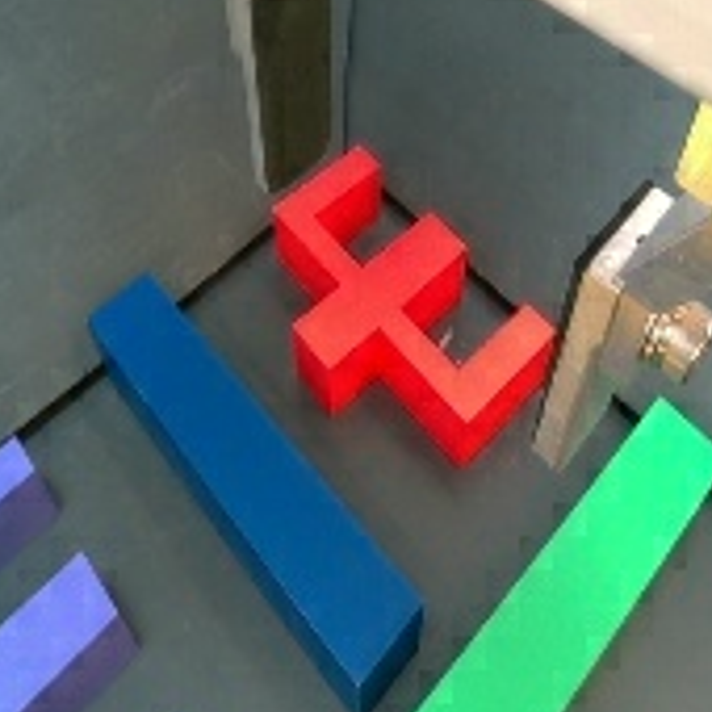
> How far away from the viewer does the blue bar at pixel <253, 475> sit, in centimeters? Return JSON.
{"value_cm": 28.8}
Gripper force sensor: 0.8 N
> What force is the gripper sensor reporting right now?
The gripper force sensor reads 0.8 N.
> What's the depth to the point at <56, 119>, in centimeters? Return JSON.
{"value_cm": 35.1}
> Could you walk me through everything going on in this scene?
Several brightly coloured blocks lie on a dark grey surface next to dark grey walls. There is a red branching piece near the corner, a long dark blue bar, a green bar and some purple pieces partly out of view. A metal part with a bolt-like fitting juts in from the right.
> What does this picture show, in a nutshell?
It shows a close view of colourful geometric blocks on a dark grey surface, with a metal fitting at the right side.
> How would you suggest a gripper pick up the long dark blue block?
Grip its long sides near the middle.
